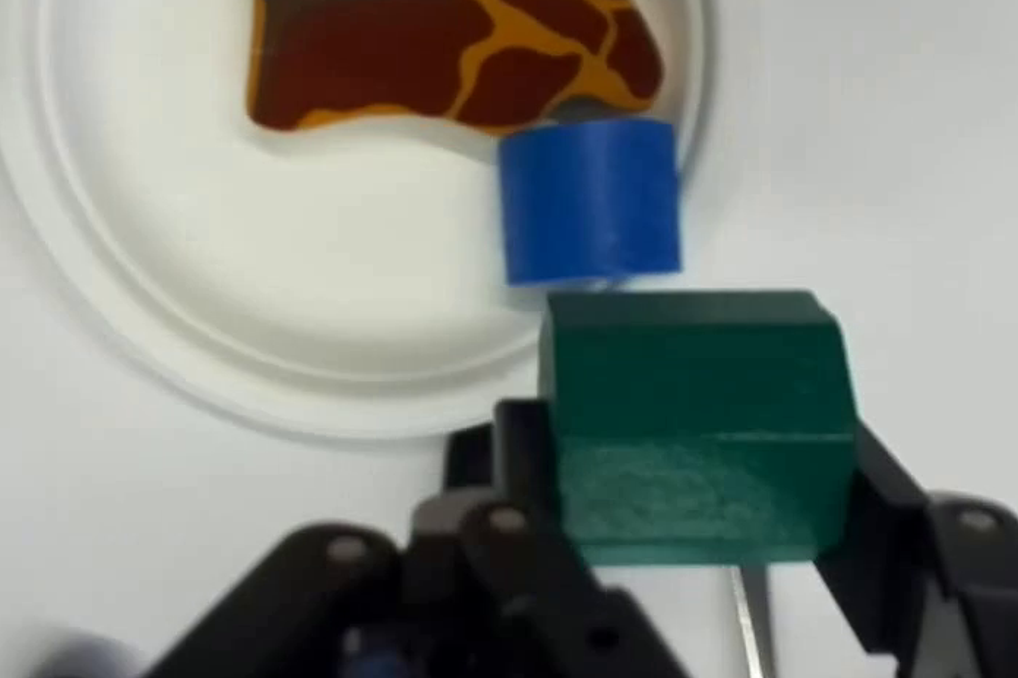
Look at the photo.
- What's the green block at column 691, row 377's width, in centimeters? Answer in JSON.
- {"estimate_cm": 4.0}
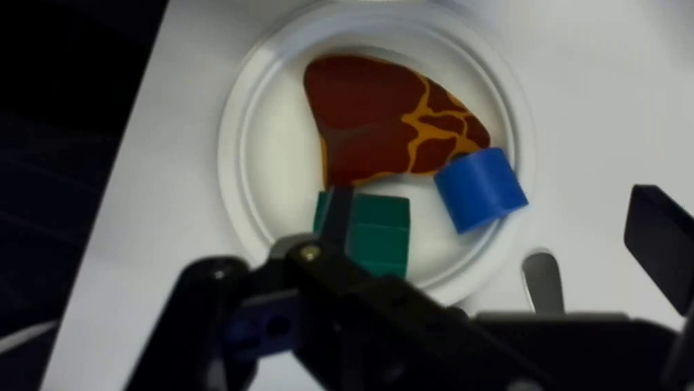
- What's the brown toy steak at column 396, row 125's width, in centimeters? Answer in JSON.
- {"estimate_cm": 6.9}
